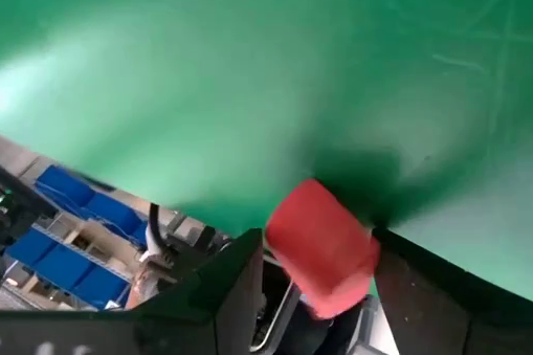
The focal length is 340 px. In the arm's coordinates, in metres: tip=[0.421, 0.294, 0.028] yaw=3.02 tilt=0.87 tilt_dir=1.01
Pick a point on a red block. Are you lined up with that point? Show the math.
Red block: at (321, 247)
Going straight down, the gripper lands at: (315, 240)
Offset right in the image ≈ 0.003 m
Offset up in the image ≈ 0.010 m (measured in the arm's xy plane; from this camera angle, the point appears below the landing spot)
Image right, in the arm's axes = (cos(yaw), sin(yaw)) = (cos(3.02), sin(3.02)) = (-0.993, 0.121)
Image up, in the arm's axes = (-sin(yaw), cos(yaw)) = (-0.121, -0.993)
Move = offset right × image right + offset up × image up = 0.003 × (-0.993, 0.121) + 0.010 × (-0.121, -0.993) = (-0.004, -0.010) m
Goal = tip + move = (0.421, 0.294) + (-0.004, -0.010) = (0.417, 0.284) m
Length of the move = √((-0.004)² + (-0.010)²) = 0.011 m
Lined up (within 0.02 m)? 0.011 < 0.02, so yes
